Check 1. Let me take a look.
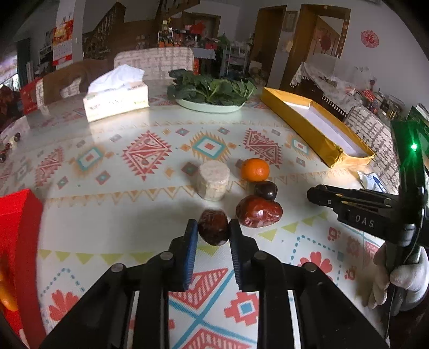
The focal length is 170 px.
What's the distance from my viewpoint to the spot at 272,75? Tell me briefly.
Estimated at 244 centimetres.

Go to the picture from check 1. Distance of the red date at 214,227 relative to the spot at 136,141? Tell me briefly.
Estimated: 19 centimetres.

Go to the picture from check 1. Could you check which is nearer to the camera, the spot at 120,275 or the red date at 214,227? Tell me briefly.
The spot at 120,275, I think.

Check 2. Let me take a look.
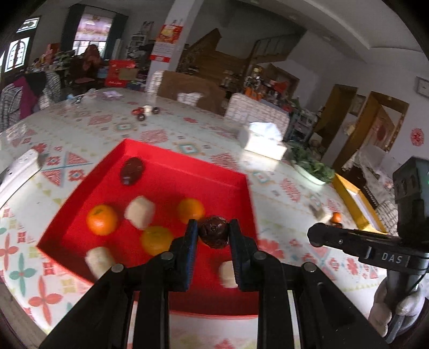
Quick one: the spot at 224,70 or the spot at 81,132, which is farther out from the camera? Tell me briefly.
the spot at 224,70

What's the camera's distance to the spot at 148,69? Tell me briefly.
205 centimetres, roughly.

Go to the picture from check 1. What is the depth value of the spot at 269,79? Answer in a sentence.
I'd estimate 256 centimetres.

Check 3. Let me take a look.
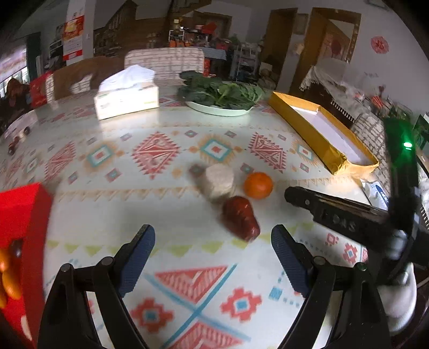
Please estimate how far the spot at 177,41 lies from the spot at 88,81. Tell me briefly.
196 centimetres

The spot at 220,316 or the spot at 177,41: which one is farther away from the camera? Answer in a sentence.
The spot at 177,41 is the more distant one.

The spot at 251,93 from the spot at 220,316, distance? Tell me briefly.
Best guess: 40 centimetres.

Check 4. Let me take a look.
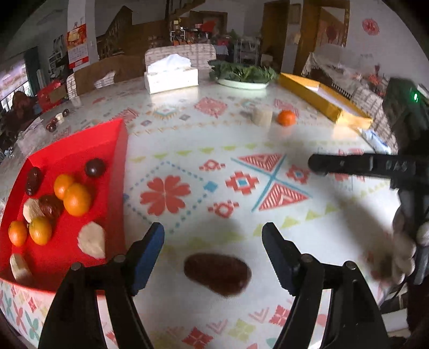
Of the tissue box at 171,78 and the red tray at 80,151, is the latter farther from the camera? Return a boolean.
false

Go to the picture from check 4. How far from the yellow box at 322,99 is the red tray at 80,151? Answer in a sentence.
I'd say 55 centimetres.

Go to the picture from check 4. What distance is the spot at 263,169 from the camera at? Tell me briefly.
Estimated at 19 centimetres.

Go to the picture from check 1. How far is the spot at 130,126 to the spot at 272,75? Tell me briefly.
~311 centimetres

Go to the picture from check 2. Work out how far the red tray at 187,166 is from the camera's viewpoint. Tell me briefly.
About 29 centimetres.

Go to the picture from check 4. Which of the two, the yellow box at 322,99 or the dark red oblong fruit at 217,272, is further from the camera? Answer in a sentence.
The yellow box is further.

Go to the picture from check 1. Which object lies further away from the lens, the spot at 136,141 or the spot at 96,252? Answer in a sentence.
The spot at 136,141 is the more distant one.

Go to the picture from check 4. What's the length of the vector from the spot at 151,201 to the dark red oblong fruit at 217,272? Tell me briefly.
Looks like 10 centimetres.

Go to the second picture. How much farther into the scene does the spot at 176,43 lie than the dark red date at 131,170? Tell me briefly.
Close to 158 centimetres.

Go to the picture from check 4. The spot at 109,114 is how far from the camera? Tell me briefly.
About 30 centimetres from the camera.

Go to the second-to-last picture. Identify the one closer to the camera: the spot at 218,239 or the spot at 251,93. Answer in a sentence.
The spot at 218,239 is the nearer one.

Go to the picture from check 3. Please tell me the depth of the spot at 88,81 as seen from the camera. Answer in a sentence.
I'd estimate 52 centimetres.

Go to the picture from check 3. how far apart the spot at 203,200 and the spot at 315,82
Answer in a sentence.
It comes to 180 centimetres.

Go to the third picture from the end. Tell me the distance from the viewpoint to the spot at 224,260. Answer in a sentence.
That's 18 centimetres.

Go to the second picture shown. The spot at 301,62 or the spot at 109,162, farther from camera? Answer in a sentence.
The spot at 301,62 is farther.

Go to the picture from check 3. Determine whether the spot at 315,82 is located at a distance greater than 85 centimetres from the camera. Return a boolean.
true

